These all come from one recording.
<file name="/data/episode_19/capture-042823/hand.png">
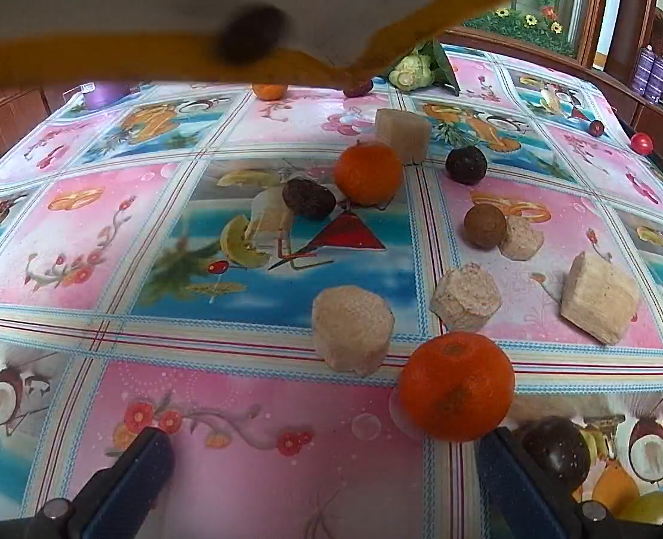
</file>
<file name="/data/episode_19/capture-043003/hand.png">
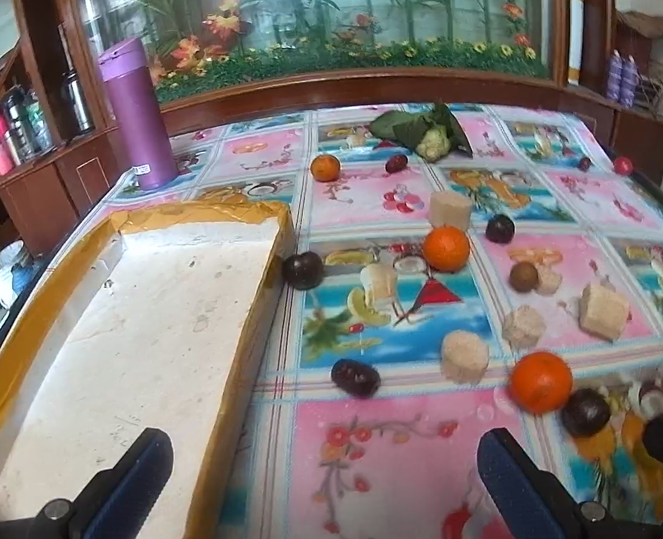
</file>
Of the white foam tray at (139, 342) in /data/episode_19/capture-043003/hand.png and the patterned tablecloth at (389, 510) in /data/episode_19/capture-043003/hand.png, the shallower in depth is the patterned tablecloth.
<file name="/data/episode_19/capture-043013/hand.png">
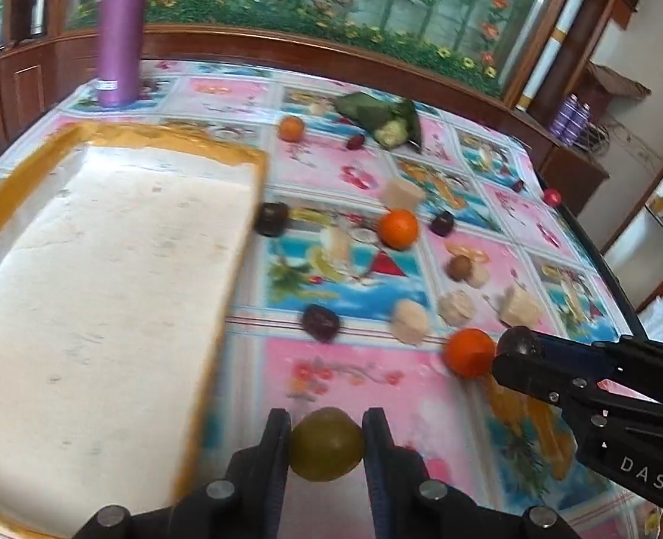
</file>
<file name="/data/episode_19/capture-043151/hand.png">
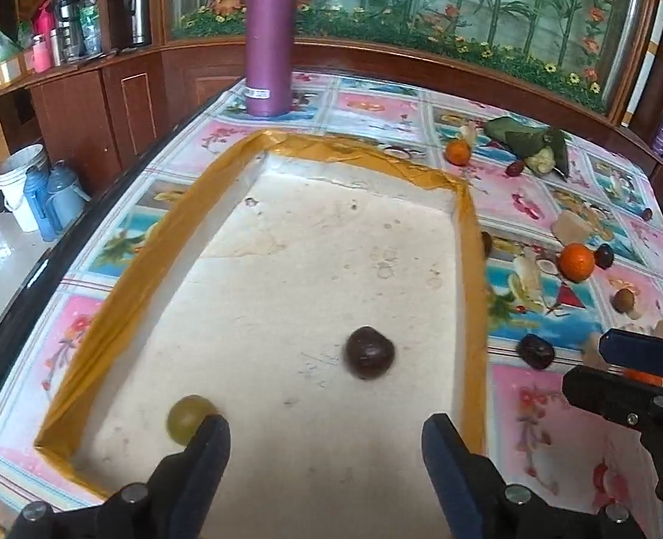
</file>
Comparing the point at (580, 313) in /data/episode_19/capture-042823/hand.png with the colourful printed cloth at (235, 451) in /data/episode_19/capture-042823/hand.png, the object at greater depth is the point at (580, 313) in /data/episode_19/capture-042823/hand.png.
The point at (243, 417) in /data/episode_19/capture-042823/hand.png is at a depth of 11.1 cm.
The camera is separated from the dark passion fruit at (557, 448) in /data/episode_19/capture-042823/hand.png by 8.5 cm.
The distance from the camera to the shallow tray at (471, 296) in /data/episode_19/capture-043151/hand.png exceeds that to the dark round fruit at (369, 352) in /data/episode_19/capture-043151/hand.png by 3.0 cm.
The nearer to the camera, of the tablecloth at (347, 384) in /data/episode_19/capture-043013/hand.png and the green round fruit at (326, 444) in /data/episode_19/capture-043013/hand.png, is the green round fruit.
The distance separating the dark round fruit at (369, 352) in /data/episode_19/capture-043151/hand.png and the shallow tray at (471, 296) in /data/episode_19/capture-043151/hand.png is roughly 7.7 cm.
